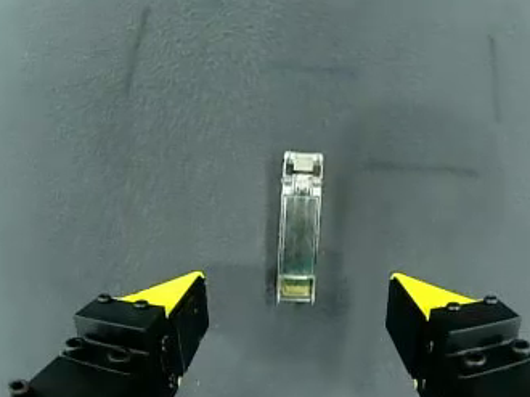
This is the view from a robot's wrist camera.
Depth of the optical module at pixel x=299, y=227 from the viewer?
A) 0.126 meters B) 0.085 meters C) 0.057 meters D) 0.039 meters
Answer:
A) 0.126 meters
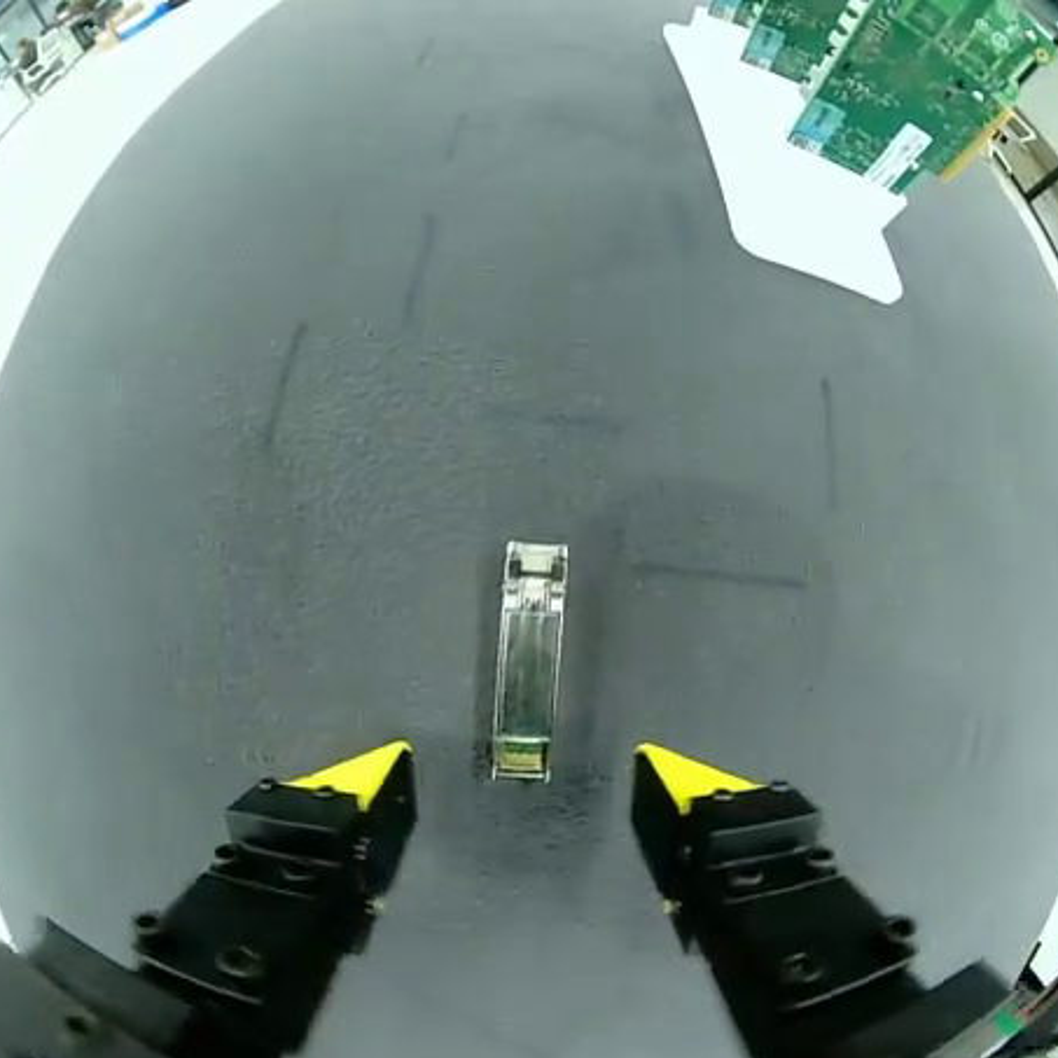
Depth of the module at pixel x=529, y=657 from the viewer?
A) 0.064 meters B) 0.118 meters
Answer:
B) 0.118 meters
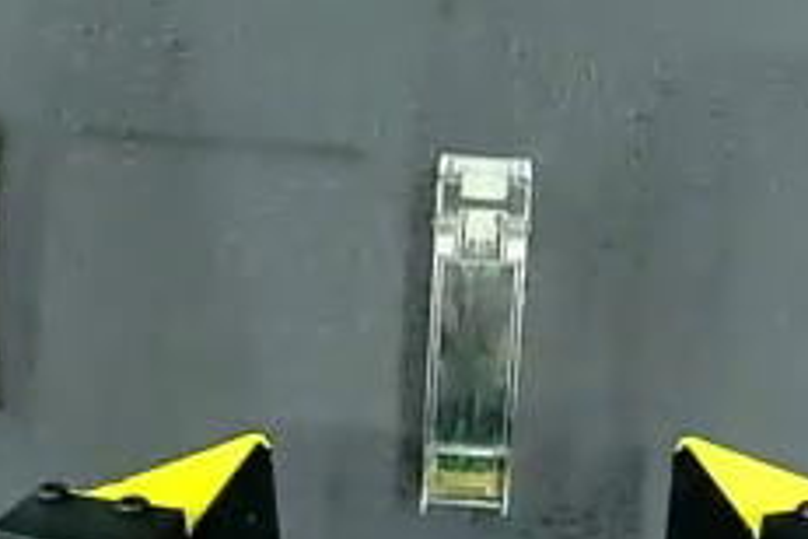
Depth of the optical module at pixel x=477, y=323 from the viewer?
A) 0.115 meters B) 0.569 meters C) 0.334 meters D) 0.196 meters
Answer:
A) 0.115 meters
